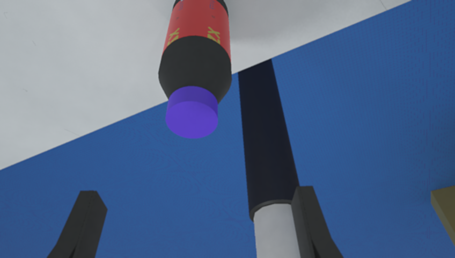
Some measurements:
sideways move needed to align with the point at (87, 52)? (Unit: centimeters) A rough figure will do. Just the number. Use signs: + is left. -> 12
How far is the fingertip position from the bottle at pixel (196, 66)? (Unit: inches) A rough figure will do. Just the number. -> 3
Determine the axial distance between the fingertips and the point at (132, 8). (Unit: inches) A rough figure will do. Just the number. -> 7
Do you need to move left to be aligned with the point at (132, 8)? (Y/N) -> Y
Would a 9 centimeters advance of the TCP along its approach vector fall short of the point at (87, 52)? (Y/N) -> Y
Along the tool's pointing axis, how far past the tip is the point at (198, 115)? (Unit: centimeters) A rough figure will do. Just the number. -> 6
